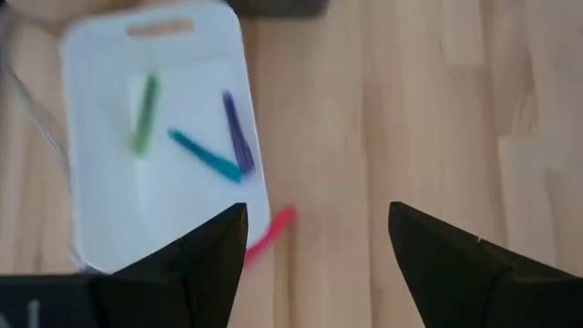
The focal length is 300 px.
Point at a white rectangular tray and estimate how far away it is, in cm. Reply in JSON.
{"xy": [101, 137], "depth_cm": 25.4}
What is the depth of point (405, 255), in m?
0.093
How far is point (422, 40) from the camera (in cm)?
32.0
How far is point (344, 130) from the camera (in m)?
0.306
